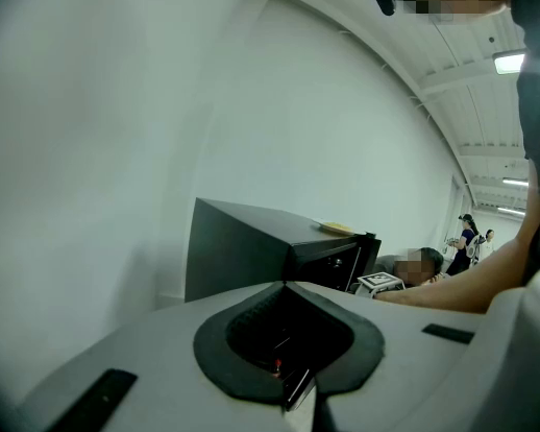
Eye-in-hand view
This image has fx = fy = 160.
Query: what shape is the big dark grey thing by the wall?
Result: it's boxy, with flat sides and straight edges.
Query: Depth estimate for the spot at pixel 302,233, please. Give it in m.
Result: 0.253 meters
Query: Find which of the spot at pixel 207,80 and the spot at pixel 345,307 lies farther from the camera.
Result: the spot at pixel 207,80
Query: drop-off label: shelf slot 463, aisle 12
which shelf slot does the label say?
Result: it says shelf slot 463.
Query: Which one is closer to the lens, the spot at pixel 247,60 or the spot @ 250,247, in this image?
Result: the spot @ 250,247
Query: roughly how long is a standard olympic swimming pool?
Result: it's 50 metres long.
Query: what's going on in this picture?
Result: it's a wide-angle view from a gripper in a white room, with a dark grey box by the wall and a few people off to the right.
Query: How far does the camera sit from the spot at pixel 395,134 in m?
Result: 1.148 meters
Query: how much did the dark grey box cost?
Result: i can't tell its price from a photo.
